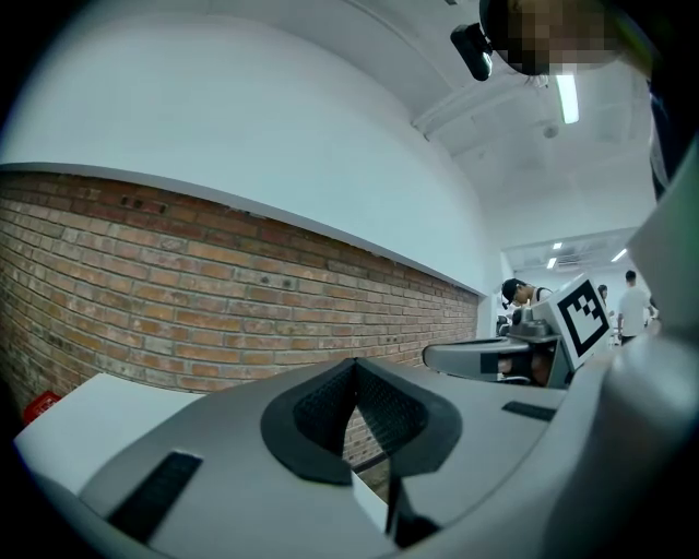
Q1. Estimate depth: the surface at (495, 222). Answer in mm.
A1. 2008 mm

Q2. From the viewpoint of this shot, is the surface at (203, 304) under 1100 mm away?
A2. yep

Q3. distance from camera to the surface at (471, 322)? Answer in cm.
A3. 177.5 cm

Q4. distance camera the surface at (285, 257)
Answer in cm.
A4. 62.1 cm

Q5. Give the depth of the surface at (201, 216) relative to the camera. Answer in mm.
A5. 444 mm

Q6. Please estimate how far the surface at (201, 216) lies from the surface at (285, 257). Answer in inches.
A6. 13.8 in

